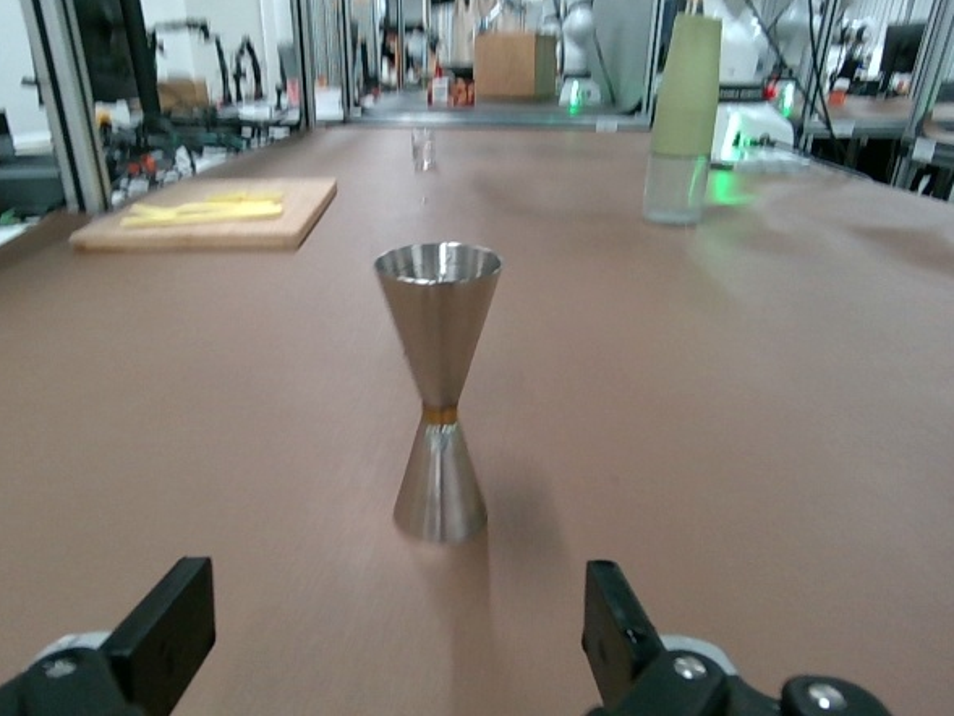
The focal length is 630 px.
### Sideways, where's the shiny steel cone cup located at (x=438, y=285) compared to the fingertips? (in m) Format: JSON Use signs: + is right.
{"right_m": 0.009}

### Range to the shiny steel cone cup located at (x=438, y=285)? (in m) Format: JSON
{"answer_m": 0.213}

